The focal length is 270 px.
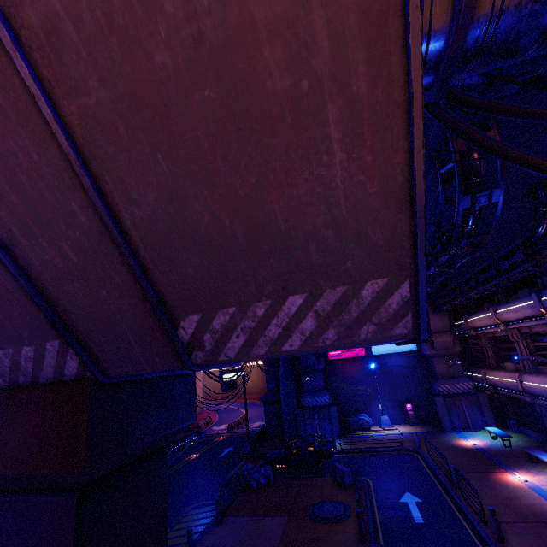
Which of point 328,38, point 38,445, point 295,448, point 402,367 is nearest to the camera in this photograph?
point 328,38

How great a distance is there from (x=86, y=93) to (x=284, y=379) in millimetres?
29218

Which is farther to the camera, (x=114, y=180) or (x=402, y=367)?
(x=402, y=367)

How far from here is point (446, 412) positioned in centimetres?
2389

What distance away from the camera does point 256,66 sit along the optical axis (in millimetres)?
2035

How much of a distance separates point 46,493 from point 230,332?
3.93 meters

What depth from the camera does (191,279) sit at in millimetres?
2990

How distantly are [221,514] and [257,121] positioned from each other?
18.7m

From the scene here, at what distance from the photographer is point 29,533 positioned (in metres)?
3.96

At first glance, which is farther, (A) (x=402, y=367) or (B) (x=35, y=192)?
(A) (x=402, y=367)

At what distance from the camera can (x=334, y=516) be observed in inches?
512

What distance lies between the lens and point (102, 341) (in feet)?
11.7

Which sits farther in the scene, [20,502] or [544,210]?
[544,210]

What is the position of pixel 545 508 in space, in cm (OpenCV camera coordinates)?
(1180, 1021, 1186)

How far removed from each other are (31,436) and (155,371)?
209 cm

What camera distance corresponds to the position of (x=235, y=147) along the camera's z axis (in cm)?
231

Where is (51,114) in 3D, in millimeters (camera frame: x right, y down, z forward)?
(-1839, -1322, 2268)

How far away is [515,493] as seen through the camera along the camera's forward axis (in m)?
13.3

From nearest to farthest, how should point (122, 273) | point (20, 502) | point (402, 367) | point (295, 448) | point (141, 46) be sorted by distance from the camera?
1. point (141, 46)
2. point (122, 273)
3. point (20, 502)
4. point (295, 448)
5. point (402, 367)

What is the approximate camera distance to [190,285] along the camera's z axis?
119 inches

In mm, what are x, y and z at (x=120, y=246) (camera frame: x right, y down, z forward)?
(-1572, -276, 2803)

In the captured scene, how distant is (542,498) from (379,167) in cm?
1914

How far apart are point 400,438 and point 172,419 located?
81.0 ft
